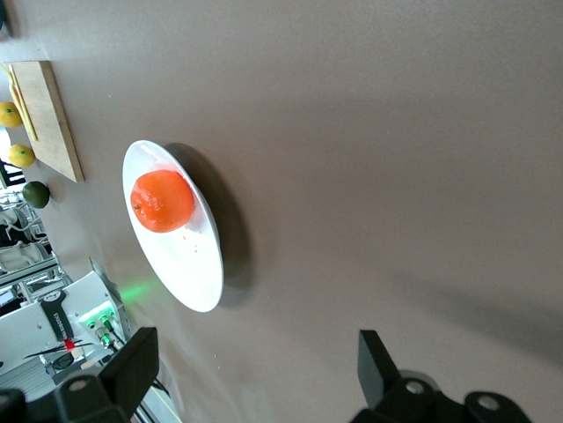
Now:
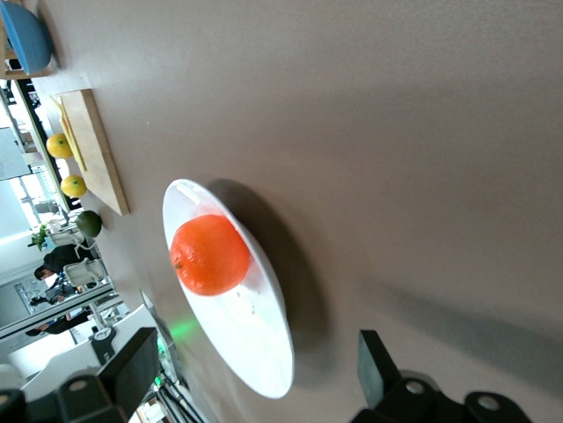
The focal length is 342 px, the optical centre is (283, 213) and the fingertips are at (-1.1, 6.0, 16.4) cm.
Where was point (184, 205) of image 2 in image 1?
[143, 163]
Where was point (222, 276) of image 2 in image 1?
[171, 216]
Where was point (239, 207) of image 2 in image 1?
[189, 166]
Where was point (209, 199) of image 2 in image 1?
[166, 157]
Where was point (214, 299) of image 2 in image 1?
[164, 236]
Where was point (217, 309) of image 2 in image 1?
[167, 251]
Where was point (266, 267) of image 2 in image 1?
[207, 210]
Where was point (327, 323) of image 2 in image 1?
[248, 249]
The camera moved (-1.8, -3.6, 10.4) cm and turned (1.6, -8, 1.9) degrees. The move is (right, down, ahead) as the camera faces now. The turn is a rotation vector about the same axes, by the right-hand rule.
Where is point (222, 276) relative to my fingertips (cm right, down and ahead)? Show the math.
In image 1: (171, 216)
Lens distortion: small
Without the rotation = (171, 216) rotated by (-1.6, 8, -1.9) degrees = (222, 228)
Disparity in y = 228 - 276 = -48 px
Pixels from centre = 228 - 213 = 15 px
Depth = (focal length * move down - pixels from centre * move ahead) / disparity = (342 * (-3.6) - 15 * 10.4) / (-48) = (-1231.2 - 156) / (-48) = -1387.2 / (-48) = 28.9 cm
Right of the camera = (x - centre x) * depth / focal length = (222 - 283) * 28.9 / 342 = -5.2 cm
Down from the camera = (y - centre y) * depth / focal length = (276 - 213) * 28.9 / 342 = 5.3 cm
From the fingertips = (right, down, depth) - fingertips = (-5.2, 5.3, 28.9) - (-1.1, 6.0, 16.4) = (-4.1, -0.7, 12.5) cm
Between the fingers? no
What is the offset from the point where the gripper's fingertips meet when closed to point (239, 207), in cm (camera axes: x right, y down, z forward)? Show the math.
In image 1: (189, 166)
Lens distortion: small
Without the rotation = (189, 166) rotated by (-1.6, 8, -1.9) degrees = (238, 179)
Disparity in y = 179 - 207 = -28 px
Pixels from centre = 179 - 213 = -34 px
Depth = (focal length * move down - pixels from centre * move ahead) / disparity = (342 * (-3.6) - (-34) * 10.4) / (-28) = (-1231.2 - (-353.6)) / (-28) = -877.6 / (-28) = 31.3 cm
Right of the camera = (x - centre x) * depth / focal length = (239 - 283) * 31.3 / 342 = -4.0 cm
Down from the camera = (y - centre y) * depth / focal length = (207 - 213) * 31.3 / 342 = -0.5 cm
From the fingertips = (right, down, depth) - fingertips = (-4.0, -0.5, 31.3) - (-1.1, 6.0, 16.4) = (-2.9, -6.5, 14.9) cm
Between the fingers? no
